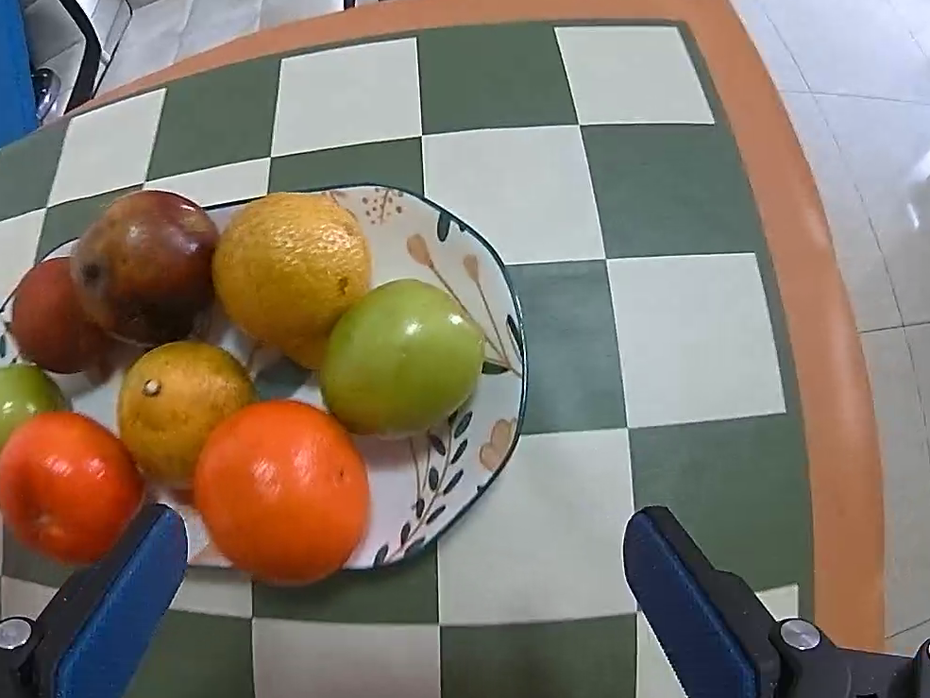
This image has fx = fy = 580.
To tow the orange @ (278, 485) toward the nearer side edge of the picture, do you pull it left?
yes

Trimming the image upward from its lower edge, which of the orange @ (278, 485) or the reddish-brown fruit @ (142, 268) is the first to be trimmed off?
the orange

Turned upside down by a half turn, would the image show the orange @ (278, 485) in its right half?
yes

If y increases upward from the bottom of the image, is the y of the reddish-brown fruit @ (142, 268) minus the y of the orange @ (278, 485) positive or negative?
positive

